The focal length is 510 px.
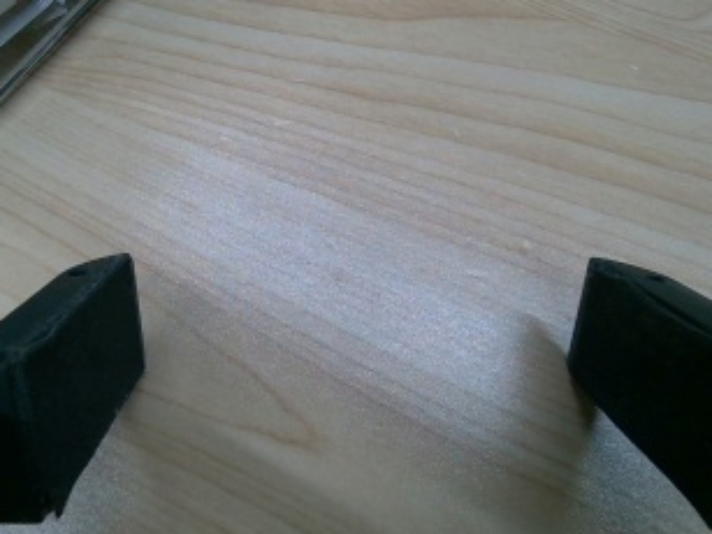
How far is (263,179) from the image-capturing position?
12.1 cm

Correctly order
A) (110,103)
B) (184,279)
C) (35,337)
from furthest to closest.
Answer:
(110,103), (184,279), (35,337)

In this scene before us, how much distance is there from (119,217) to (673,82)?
0.147 meters

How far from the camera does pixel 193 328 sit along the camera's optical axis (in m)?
0.104

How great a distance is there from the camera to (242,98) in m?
0.131

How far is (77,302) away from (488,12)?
0.139 m

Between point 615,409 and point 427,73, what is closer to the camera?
point 615,409

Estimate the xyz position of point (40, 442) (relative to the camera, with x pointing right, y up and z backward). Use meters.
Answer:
(-0.038, -0.021, -0.058)

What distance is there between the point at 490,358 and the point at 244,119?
8.3cm

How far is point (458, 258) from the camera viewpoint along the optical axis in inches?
4.49

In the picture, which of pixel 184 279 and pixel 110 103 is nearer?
pixel 184 279

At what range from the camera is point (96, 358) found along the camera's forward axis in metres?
0.071

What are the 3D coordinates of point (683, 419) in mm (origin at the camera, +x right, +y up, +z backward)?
(43, -20, -70)

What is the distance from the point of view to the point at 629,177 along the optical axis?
0.127m

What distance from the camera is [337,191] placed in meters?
0.120

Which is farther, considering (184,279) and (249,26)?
(249,26)

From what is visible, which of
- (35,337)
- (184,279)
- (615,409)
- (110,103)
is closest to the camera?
(35,337)

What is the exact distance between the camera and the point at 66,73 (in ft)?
0.436

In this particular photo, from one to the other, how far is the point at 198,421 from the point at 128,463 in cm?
1.5

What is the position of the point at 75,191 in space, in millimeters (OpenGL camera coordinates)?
(-68, 18, -116)

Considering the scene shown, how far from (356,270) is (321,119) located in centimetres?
4.4

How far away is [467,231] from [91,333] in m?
0.081

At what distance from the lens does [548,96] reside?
0.137m
